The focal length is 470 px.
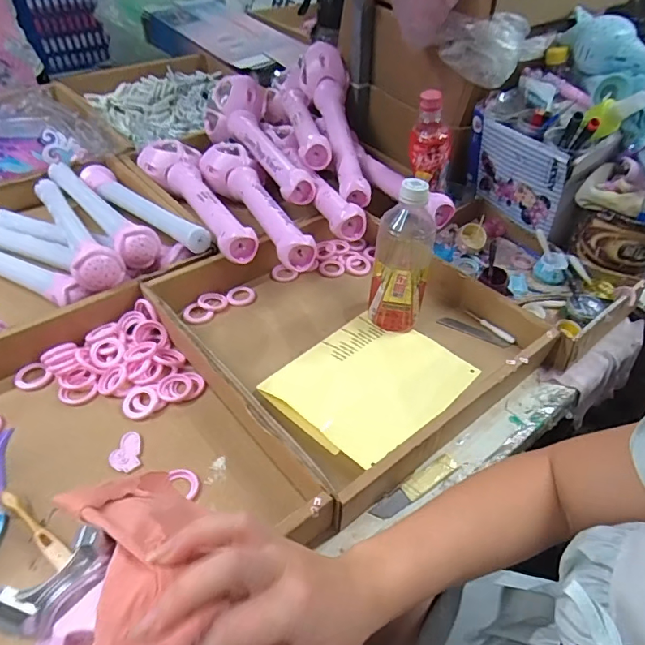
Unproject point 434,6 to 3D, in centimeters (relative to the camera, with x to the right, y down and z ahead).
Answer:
(14.8, -40.9, 63.7)

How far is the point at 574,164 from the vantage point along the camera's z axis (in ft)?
2.014

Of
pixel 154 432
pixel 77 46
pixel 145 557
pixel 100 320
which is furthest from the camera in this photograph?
pixel 77 46

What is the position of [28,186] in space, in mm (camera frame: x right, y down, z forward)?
(-440, -201, 768)

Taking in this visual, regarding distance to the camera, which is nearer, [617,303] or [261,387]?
[261,387]

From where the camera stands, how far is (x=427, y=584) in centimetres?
29.4

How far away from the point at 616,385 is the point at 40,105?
1123mm

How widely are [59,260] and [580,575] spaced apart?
2.246ft

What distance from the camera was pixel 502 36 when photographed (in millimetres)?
631

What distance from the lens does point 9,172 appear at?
0.772 metres

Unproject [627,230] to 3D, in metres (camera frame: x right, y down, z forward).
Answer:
(0.411, -0.123, 0.612)

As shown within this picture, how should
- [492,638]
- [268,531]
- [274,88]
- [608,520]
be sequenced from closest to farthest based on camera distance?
[268,531] < [608,520] < [492,638] < [274,88]

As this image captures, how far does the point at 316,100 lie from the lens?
2.738 feet

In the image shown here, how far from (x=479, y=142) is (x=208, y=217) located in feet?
1.386

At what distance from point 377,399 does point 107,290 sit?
0.340 metres

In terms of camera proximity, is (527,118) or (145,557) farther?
(527,118)

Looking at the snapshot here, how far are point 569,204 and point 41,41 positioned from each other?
6.390 feet

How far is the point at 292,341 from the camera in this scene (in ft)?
1.940

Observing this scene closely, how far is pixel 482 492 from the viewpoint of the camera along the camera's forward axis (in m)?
0.347

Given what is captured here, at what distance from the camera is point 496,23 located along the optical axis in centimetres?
62.6

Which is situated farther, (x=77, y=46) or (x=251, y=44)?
(x=77, y=46)

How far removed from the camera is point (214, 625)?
217 millimetres

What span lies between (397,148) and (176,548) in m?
0.798
